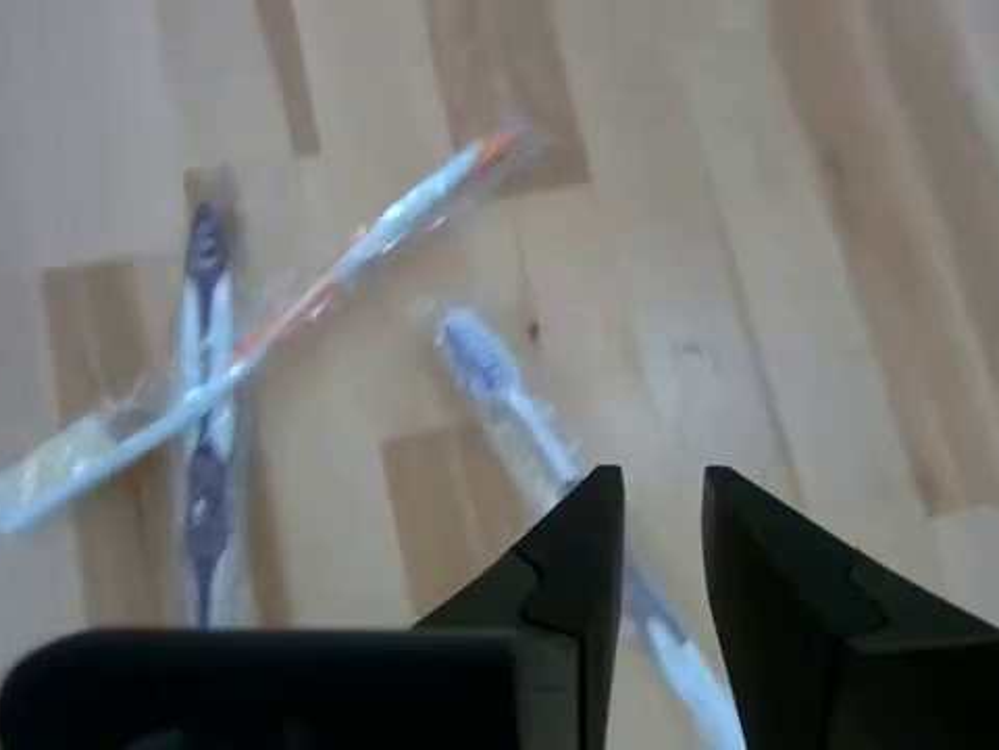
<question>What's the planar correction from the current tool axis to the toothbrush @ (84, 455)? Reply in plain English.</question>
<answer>Move 14.8 cm to the left and 2.6 cm down.</answer>
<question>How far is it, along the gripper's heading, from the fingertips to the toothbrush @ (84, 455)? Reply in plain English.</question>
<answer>Still 6.4 cm.</answer>
